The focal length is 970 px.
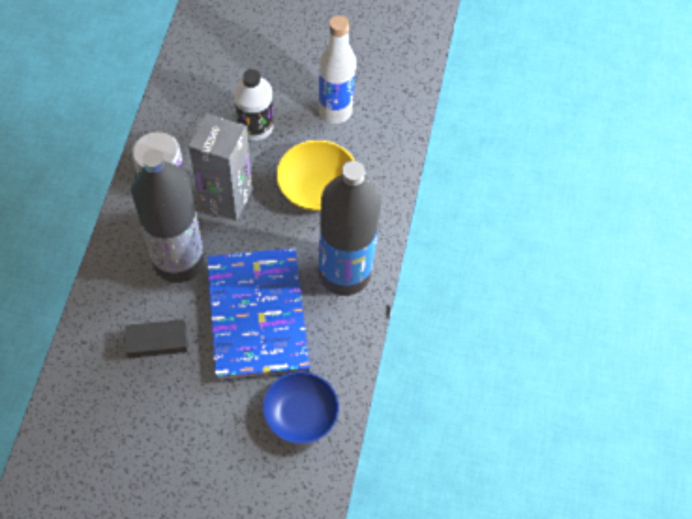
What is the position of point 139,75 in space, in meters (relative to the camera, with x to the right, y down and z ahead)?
(-0.555, -0.494, 2.574)

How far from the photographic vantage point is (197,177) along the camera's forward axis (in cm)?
157.3

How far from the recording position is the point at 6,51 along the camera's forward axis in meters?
2.598

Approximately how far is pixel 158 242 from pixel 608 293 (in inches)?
48.75

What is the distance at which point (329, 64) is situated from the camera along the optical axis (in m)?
1.628

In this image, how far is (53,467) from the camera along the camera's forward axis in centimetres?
144.4

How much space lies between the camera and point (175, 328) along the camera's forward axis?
5.031 ft

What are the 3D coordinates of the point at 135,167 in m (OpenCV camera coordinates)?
(-0.370, -0.163, 1.682)

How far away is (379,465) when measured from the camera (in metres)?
2.109

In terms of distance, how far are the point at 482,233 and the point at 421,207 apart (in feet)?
0.532

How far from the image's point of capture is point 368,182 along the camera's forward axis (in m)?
1.384

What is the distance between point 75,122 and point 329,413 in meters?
1.353

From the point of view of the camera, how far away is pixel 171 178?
1.377 m

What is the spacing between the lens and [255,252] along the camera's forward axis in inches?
63.29

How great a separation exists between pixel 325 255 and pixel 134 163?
41.6 centimetres

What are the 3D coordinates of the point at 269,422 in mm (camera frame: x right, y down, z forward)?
(-118, 250, 1467)

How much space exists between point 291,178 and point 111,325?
1.322 ft

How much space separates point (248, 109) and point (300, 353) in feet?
1.430
